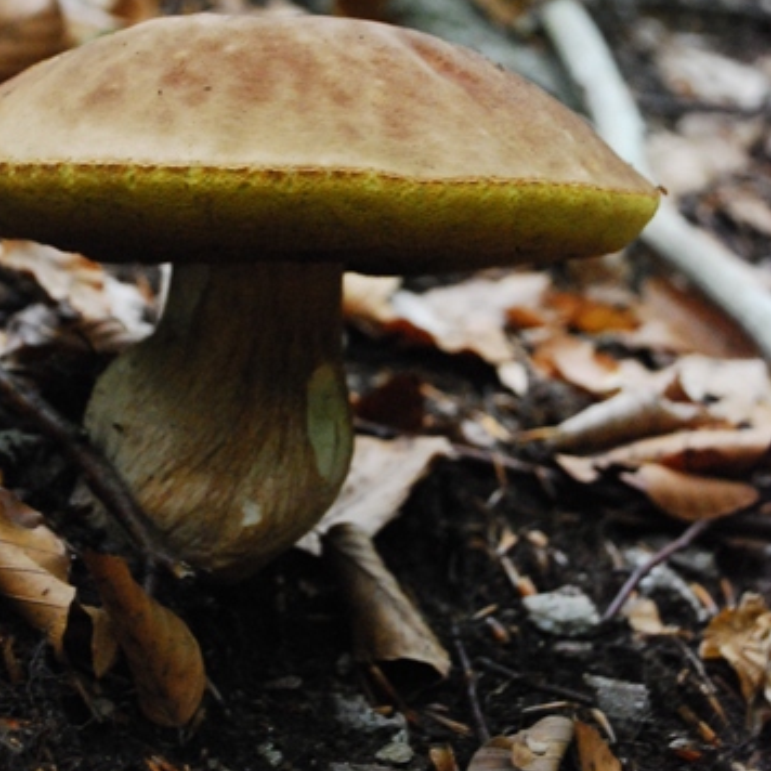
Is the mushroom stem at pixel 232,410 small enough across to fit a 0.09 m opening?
Yes
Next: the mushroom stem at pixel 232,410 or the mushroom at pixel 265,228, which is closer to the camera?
mushroom
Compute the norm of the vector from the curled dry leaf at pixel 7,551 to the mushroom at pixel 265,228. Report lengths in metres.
0.081
